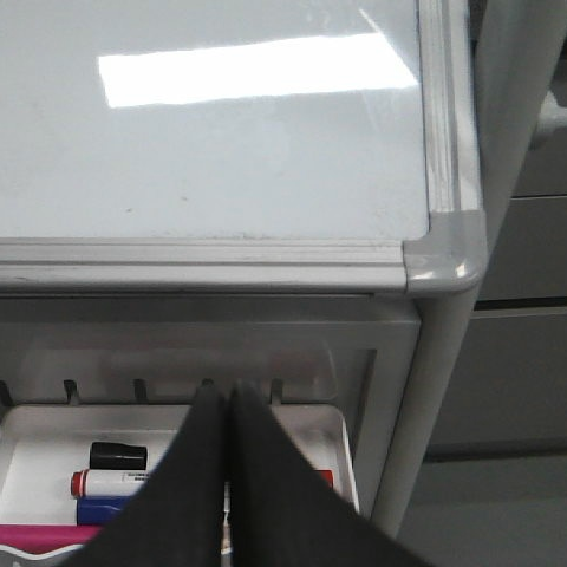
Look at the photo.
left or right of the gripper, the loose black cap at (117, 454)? left
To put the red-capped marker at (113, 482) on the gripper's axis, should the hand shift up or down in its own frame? down
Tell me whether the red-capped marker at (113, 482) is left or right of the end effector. left
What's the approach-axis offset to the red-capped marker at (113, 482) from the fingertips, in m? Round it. 0.17 metres
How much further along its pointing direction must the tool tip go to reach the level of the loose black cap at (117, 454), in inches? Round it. 7 inches
